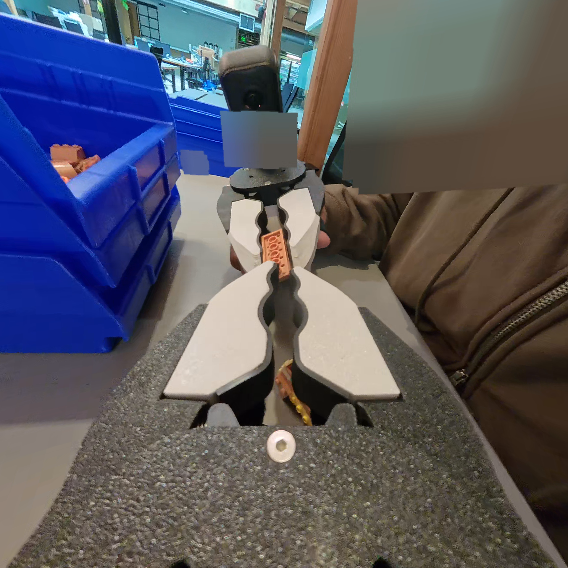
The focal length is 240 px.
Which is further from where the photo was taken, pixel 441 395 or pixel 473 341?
pixel 473 341

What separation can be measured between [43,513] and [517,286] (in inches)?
12.47

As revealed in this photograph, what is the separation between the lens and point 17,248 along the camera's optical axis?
0.113 m

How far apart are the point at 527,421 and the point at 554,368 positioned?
0.157ft

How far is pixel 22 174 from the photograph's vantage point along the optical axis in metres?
0.092

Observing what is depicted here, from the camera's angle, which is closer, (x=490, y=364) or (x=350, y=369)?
(x=350, y=369)

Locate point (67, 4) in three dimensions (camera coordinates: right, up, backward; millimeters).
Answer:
(-3870, 4990, -4256)

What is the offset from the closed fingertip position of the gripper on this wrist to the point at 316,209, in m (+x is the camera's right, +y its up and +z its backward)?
(0.026, 0.047, -0.038)

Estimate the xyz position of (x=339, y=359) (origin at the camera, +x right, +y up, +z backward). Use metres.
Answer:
(0.017, -0.023, -0.073)

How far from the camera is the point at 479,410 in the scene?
0.680ft

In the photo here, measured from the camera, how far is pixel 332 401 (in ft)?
0.218

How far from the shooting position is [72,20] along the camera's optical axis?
362.1 cm

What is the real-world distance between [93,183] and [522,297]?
27.5 centimetres

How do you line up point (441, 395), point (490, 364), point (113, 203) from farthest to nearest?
point (490, 364) → point (113, 203) → point (441, 395)

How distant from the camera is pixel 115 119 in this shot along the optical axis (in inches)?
9.35

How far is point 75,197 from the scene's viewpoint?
0.103 meters

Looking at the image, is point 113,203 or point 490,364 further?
point 490,364

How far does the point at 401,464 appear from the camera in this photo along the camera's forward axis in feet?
0.154

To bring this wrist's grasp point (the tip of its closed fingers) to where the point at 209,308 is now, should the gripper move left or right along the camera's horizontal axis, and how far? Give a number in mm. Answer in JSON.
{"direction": "left", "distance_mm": 28}

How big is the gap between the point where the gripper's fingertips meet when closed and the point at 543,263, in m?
0.177

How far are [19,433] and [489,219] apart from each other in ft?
1.194

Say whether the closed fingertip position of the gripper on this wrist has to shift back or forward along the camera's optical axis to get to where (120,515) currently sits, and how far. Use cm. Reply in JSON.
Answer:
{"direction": "back", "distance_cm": 10.3}

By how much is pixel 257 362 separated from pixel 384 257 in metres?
0.329

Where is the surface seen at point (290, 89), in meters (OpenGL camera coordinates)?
(0.113, 3.158, -3.875)

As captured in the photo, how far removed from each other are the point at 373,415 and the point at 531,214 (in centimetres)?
21.2

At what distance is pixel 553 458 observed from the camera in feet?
0.515

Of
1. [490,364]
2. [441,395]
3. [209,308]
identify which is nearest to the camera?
[441,395]
